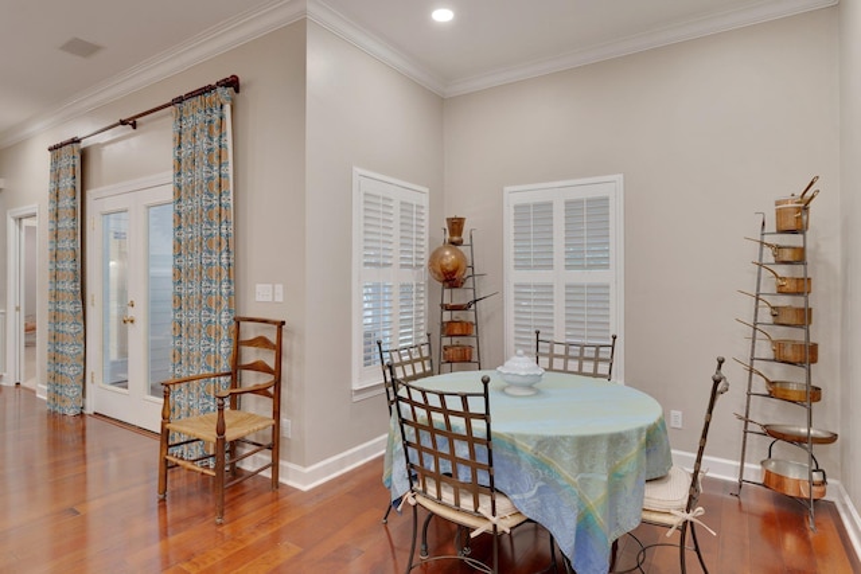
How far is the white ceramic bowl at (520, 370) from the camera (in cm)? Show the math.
Edge pixels: (507, 359), (535, 393)
True size ≈ 23.3 cm
Size in pixels = √((535 − 507)² + (393 − 359)²) = 44 px
Focal length ≈ 490 px
Distance from the camera = focal length × true size / size in pixels = 490 × 23.3 / 44 = 259.5 cm
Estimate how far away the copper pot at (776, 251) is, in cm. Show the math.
Edge pixels: (744, 238), (804, 248)
True size ≈ 36.9 cm
Size in pixels = √((804 − 744)² + (248 − 238)²) = 61 px
Distance from the camera = focal length × true size / size in pixels = 490 × 36.9 / 61 = 296.4 cm
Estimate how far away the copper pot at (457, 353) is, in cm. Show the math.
Edge pixels: (442, 353), (473, 353)
True size ≈ 26.2 cm
Size in pixels = 473 − 442 = 31 px
Distance from the camera = focal length × true size / size in pixels = 490 × 26.2 / 31 = 414.1 cm
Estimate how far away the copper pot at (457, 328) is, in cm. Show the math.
Edge pixels: (441, 328), (474, 328)
True size ≈ 28.2 cm
Size in pixels = 474 − 441 = 33 px
Distance from the camera = focal length × true size / size in pixels = 490 × 28.2 / 33 = 418.7 cm
